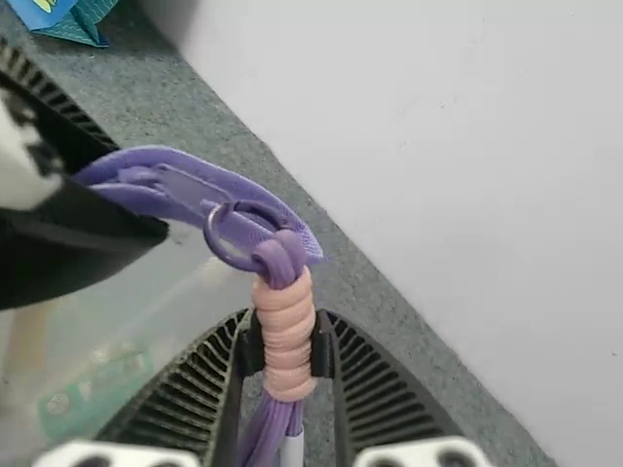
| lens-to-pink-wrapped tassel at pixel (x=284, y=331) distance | 11 cm. |
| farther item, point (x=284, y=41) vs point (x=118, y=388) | Point (x=284, y=41). |
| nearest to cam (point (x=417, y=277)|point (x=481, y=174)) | Point (x=481, y=174). |
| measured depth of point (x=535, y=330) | 44 cm. |
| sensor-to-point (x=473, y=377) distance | 48 cm. |
